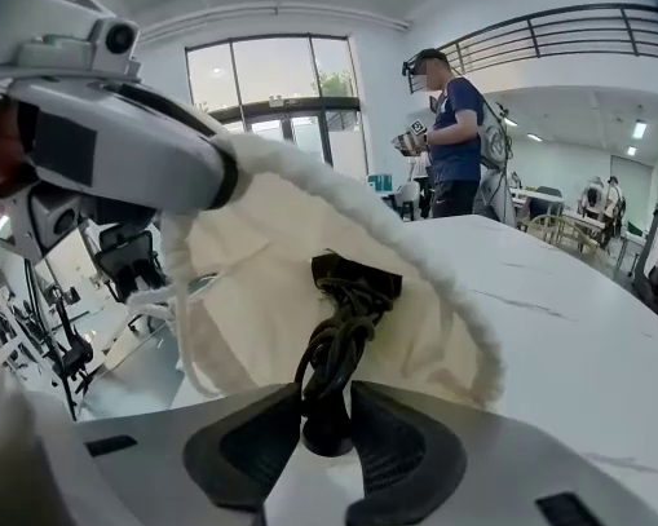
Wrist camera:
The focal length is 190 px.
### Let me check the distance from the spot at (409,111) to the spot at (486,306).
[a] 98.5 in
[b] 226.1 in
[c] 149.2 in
[b] 226.1 in

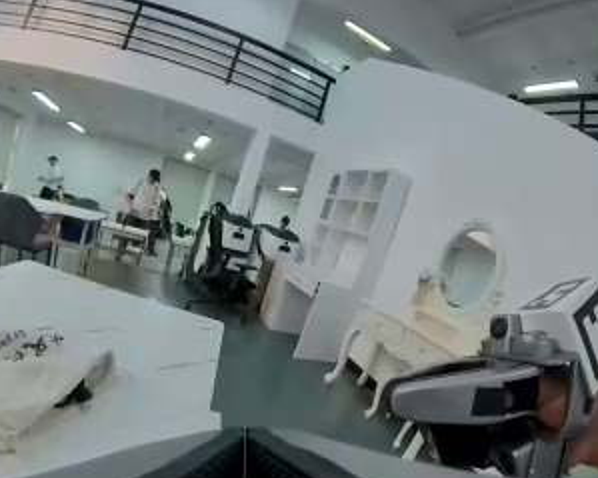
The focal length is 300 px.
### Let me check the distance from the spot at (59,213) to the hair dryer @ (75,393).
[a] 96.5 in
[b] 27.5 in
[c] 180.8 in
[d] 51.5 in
[a] 96.5 in

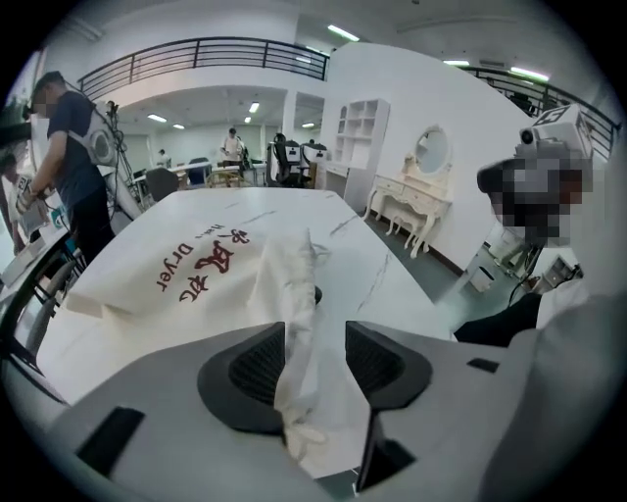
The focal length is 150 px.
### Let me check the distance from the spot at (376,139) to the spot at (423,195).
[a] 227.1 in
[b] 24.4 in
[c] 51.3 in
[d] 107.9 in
[c] 51.3 in

